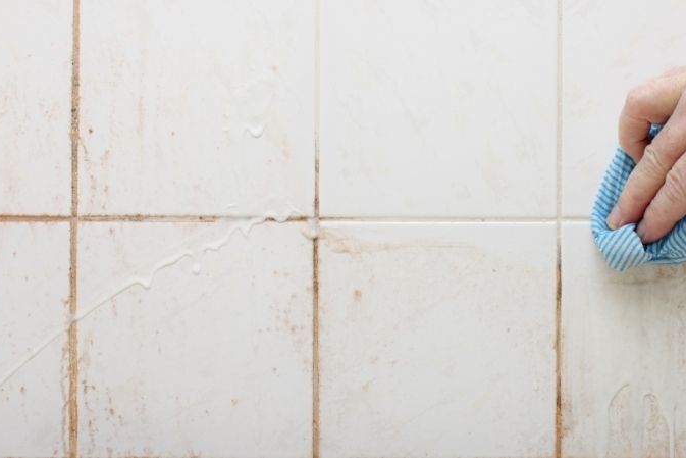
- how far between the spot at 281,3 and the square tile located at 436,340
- 24.3 cm
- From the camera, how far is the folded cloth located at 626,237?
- 46.9 cm
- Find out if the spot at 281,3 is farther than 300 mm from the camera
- yes
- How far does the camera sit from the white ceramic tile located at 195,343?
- 49.3 cm
